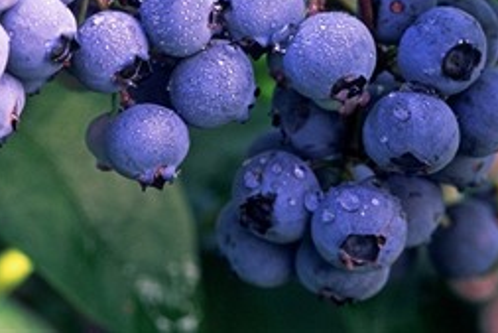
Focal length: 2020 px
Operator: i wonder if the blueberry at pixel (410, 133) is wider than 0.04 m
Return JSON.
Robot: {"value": false}
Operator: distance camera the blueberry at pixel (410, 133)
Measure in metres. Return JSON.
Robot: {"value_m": 0.311}
